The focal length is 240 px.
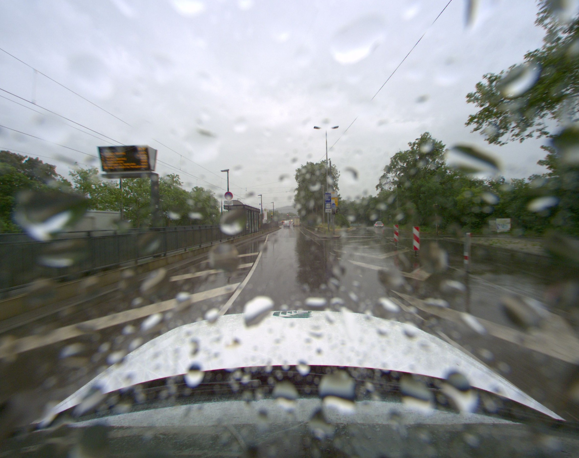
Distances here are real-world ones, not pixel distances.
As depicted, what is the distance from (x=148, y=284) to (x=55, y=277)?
1842mm

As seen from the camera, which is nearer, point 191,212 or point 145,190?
point 145,190

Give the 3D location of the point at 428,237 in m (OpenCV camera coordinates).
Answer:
(5.79, 0.32, 9.90)

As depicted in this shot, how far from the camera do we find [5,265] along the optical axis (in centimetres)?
360

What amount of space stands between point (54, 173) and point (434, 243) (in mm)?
46728

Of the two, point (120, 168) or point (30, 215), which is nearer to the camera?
point (120, 168)

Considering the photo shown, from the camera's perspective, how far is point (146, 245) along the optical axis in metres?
6.94

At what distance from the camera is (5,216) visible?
28.8 m

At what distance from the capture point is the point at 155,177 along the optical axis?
7.65m

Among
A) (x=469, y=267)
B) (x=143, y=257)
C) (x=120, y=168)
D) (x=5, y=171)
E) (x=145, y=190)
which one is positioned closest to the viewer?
(x=469, y=267)

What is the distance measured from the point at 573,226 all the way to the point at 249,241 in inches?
893

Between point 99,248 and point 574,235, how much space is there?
2523cm

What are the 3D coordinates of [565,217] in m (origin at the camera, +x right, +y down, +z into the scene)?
(19.43, -0.82, 16.69)

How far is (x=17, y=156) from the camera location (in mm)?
32564

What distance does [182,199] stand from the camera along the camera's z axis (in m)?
56.3

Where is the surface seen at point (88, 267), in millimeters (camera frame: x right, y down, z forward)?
(-4260, 809, 5047)

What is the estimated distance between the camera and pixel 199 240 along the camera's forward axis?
10696 mm

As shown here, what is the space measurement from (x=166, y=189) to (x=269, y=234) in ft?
102

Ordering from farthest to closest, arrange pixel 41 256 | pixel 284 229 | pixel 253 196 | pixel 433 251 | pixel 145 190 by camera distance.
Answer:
pixel 284 229 > pixel 145 190 > pixel 253 196 > pixel 433 251 > pixel 41 256

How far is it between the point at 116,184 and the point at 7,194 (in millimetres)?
12742

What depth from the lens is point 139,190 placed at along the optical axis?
1697 inches

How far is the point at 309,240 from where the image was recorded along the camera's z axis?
73.4 feet

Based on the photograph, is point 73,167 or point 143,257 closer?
point 143,257
